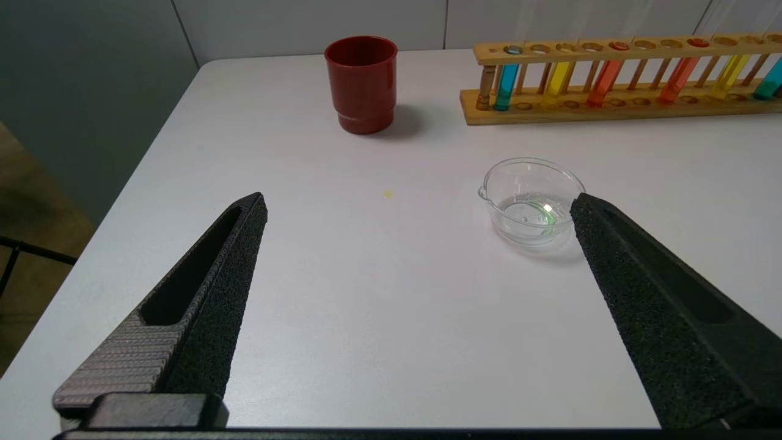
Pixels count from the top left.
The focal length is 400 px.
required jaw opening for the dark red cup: 7.2 centimeters
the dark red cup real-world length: 11.4 centimeters
